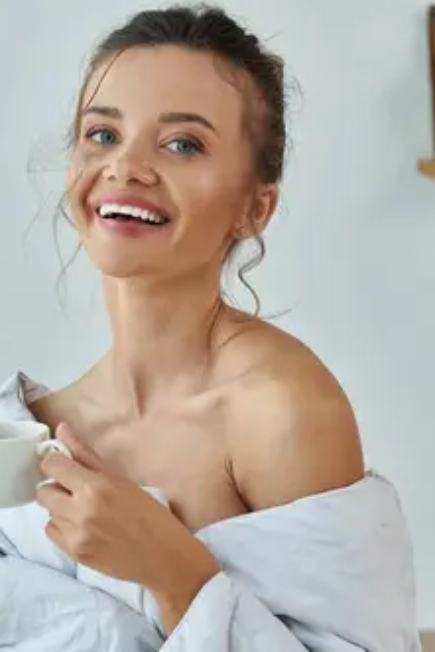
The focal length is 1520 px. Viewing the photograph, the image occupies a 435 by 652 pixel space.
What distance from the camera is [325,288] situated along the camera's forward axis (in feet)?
9.71

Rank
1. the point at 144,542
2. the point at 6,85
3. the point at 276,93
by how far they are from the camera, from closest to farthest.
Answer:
the point at 144,542 < the point at 276,93 < the point at 6,85

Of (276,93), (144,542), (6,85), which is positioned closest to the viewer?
(144,542)

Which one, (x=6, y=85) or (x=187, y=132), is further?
(x=6, y=85)

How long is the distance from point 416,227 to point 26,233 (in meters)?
0.77

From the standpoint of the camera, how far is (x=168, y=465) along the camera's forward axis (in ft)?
4.44

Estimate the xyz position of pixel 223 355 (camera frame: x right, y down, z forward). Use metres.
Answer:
(0.01, 0.03, 1.38)

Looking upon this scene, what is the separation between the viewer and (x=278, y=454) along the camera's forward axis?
1308 mm

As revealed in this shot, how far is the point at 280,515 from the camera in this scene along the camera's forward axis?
1258 millimetres

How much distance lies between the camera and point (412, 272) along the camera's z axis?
9.88ft

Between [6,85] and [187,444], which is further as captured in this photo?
[6,85]

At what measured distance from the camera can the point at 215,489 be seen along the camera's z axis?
52.5 inches

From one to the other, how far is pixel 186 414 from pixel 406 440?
171 centimetres

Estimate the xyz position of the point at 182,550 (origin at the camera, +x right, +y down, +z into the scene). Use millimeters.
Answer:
(-29, 181, 1220)

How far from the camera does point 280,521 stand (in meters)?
1.26

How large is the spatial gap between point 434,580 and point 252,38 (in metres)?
1.88

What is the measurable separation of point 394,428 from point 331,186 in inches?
19.5

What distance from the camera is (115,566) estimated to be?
1199mm

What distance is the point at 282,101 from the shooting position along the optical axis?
1463 millimetres

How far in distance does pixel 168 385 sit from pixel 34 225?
56.8 inches

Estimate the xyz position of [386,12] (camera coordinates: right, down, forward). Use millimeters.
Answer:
(326, -602, 2956)

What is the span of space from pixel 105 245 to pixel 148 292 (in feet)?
0.25

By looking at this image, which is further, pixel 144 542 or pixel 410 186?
pixel 410 186
